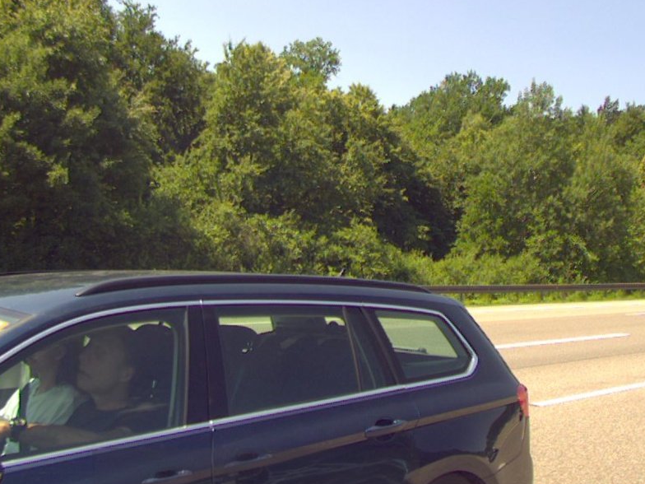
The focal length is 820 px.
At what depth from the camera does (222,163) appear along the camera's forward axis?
3560 centimetres

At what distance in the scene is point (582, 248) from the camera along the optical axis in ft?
161

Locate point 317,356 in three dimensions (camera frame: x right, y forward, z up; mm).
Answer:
(-35, 4375, -587)

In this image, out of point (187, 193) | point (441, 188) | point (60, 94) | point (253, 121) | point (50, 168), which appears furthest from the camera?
point (441, 188)

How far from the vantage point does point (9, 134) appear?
2347 centimetres

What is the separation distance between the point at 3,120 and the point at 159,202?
7.22 m

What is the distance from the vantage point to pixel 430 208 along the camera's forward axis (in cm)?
6045

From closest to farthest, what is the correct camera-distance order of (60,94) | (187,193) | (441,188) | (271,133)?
(60,94)
(187,193)
(271,133)
(441,188)

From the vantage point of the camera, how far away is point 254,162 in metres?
39.2

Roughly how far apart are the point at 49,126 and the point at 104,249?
470 cm

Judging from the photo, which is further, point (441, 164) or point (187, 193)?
point (441, 164)

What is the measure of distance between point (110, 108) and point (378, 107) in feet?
95.7

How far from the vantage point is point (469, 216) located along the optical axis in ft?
166

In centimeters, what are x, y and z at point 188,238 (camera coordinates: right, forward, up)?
(-482, 2907, 13)

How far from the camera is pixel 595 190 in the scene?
51234 millimetres

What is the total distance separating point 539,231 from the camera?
47.3 meters

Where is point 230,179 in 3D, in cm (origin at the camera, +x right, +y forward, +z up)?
(-374, 3275, 244)

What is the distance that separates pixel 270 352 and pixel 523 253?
42.0m

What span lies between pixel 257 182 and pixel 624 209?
24.9m

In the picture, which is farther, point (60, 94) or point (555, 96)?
point (555, 96)

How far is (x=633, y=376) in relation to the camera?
37.2ft

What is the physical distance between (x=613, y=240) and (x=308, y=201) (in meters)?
21.4

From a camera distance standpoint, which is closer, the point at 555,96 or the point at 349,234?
the point at 349,234
